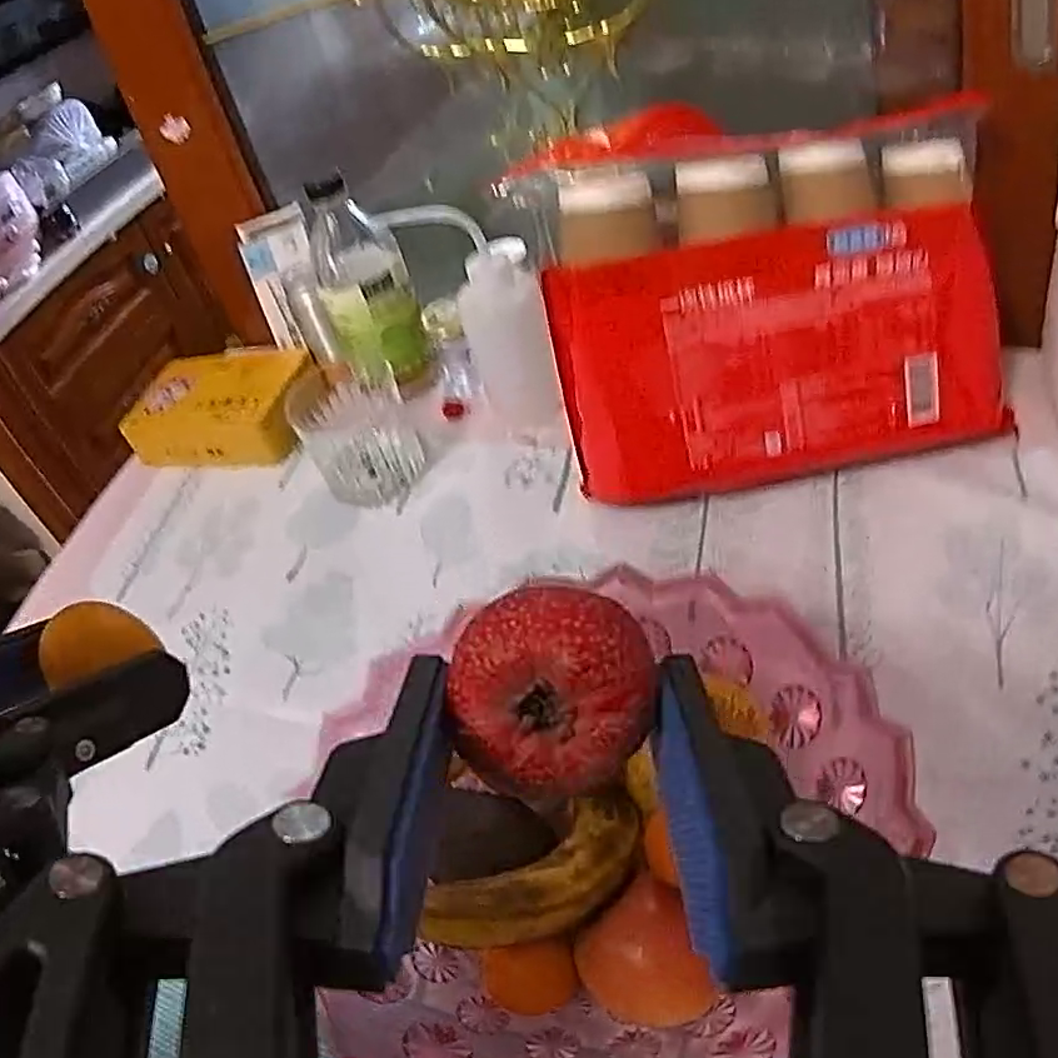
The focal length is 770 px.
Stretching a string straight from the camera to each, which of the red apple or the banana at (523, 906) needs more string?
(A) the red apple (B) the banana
B
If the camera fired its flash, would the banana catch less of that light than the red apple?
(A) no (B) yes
B
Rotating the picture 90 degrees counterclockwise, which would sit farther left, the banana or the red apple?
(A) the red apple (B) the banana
A
